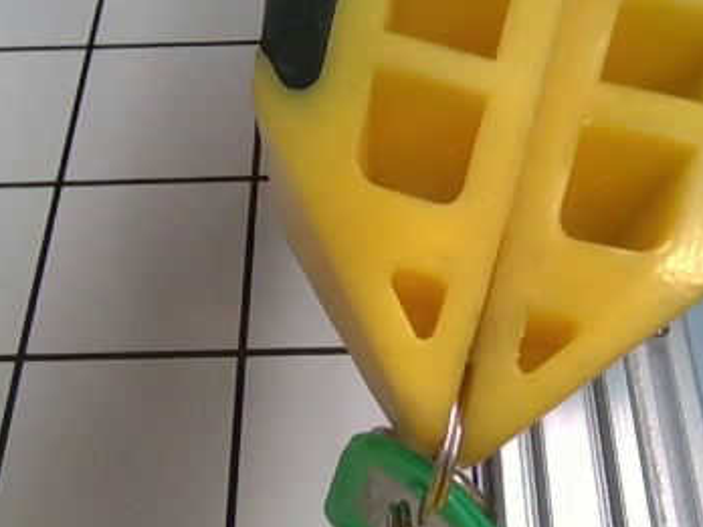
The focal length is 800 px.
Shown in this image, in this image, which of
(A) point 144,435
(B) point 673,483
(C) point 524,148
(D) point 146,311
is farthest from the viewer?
(D) point 146,311

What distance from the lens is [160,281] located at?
0.379m

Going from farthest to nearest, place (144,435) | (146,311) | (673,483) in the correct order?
(146,311) → (144,435) → (673,483)

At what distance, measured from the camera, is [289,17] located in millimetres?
75

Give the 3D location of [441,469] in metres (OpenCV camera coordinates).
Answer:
(0.009, 0.021, 0.078)

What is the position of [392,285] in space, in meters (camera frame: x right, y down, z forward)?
(0.004, 0.002, 0.074)

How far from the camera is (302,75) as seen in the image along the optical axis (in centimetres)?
7.4

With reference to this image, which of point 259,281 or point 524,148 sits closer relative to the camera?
point 524,148

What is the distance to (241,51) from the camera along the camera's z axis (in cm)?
46.5

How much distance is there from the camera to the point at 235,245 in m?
0.390

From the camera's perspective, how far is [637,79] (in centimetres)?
7.9

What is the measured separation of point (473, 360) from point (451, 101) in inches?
0.94

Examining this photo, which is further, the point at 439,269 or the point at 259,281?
the point at 259,281

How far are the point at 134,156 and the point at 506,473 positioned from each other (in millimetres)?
248

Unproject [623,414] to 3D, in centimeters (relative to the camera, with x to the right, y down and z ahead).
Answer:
(11.5, 6.4, 33.0)

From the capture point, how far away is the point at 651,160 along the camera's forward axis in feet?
0.244

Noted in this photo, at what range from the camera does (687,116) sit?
7.1 centimetres

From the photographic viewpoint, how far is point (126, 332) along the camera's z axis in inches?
14.36

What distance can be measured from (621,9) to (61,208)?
373 millimetres

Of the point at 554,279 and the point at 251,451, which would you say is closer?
the point at 554,279

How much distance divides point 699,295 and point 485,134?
0.025 meters

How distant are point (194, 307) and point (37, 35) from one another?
8.48 inches

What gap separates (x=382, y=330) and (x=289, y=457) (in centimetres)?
26.5
